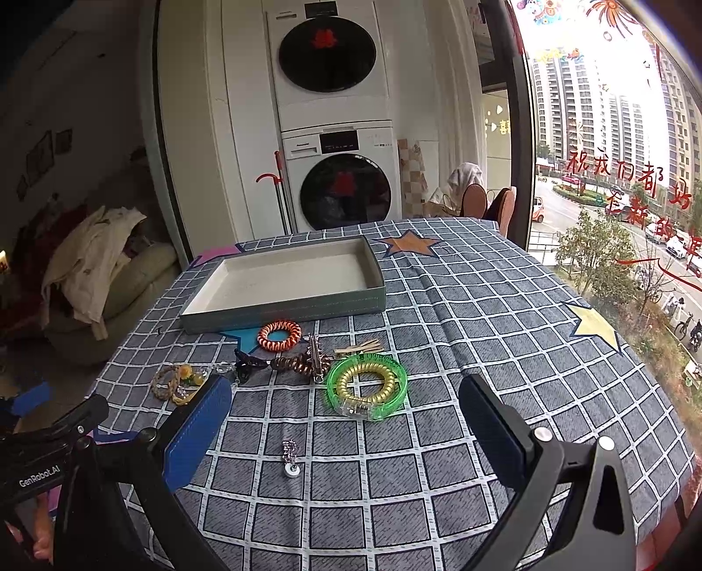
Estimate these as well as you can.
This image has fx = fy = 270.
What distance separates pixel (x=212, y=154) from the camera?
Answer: about 95.7 centimeters
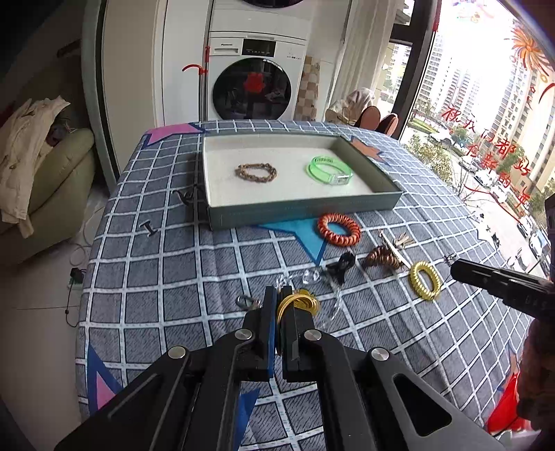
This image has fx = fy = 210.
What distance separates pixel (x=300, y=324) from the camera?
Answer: about 8.5 centimeters
